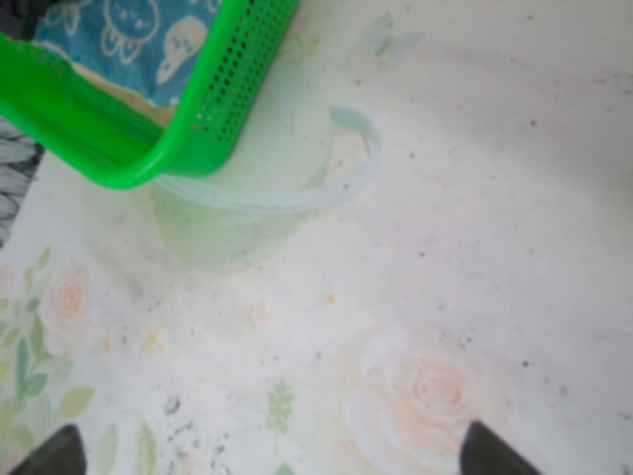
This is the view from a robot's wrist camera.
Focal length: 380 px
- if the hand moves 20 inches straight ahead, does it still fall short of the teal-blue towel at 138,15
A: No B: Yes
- A
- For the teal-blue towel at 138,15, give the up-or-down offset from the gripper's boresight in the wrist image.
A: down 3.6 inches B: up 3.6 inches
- B
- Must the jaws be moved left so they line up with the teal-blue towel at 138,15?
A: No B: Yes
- B
